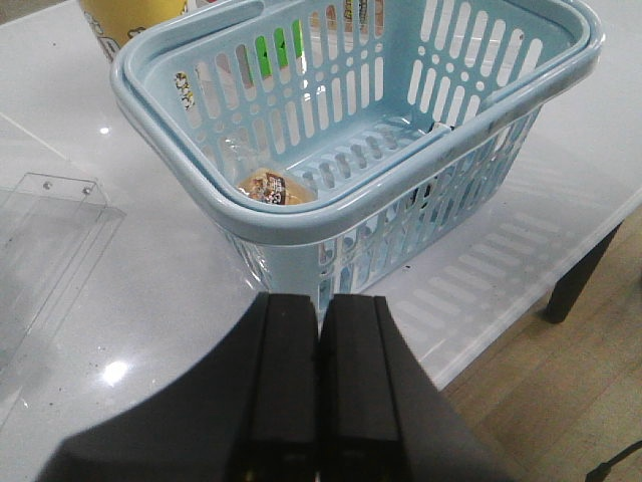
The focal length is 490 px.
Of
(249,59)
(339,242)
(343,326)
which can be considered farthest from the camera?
(249,59)

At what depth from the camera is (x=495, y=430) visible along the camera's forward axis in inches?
42.83

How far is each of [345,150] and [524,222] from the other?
0.196 meters

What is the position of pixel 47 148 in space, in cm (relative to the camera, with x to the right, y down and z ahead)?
(-31.3, -8.1, 56.7)

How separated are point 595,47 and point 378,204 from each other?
194 mm

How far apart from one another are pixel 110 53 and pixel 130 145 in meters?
0.099

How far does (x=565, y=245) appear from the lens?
0.458 meters

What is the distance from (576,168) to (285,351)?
50.9 centimetres

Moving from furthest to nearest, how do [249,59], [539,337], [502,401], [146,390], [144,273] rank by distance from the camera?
[539,337] > [502,401] > [144,273] > [249,59] > [146,390]

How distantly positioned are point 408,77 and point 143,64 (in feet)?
0.923

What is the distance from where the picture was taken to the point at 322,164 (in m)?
0.526

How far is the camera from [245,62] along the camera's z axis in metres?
0.421

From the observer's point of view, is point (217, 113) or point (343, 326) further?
point (217, 113)

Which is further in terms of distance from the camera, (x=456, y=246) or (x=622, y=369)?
(x=622, y=369)

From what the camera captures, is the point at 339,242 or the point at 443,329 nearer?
the point at 339,242

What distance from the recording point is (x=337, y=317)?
0.343 ft

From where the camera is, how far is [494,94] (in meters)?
0.309

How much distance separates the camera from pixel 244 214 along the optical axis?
253 millimetres

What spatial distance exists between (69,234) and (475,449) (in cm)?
49.8

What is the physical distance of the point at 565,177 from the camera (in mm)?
510

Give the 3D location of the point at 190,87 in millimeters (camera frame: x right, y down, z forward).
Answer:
(-107, -106, 400)

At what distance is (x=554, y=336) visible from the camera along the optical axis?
1219mm

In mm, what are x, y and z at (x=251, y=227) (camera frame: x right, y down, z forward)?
(-36, 5, 252)
